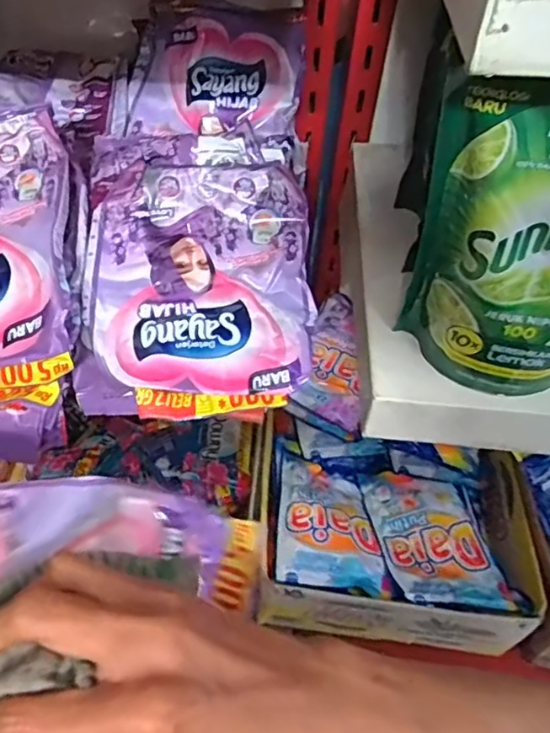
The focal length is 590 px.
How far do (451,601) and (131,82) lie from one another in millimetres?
523

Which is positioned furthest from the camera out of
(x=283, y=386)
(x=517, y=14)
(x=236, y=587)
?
(x=283, y=386)

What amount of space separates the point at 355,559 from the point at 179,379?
0.284 meters

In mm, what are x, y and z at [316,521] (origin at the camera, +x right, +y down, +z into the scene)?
(34, 138, 573)

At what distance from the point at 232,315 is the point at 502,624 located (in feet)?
1.174

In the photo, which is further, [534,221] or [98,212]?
[98,212]

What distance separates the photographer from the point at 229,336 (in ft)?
1.216

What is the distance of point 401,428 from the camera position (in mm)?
417

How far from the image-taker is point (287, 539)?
55.7 cm

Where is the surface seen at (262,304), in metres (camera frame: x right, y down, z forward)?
(-0.009, -0.042, 0.382)

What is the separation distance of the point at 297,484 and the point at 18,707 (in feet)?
1.435

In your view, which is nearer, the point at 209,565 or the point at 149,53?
the point at 209,565

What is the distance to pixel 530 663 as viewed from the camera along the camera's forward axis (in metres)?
0.609

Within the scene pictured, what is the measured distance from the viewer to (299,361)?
366 mm

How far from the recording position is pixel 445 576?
1.909 feet

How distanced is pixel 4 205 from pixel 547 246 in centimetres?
33.0

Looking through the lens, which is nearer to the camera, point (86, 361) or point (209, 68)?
point (86, 361)

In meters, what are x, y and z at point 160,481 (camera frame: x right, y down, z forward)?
(-0.118, 0.114, 0.605)

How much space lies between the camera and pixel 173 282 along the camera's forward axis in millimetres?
377

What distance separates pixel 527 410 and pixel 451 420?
45 mm

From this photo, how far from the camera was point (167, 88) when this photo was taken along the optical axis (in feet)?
1.591

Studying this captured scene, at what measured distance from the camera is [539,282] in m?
0.344

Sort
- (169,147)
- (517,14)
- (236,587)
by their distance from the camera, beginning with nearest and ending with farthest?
1. (517,14)
2. (236,587)
3. (169,147)
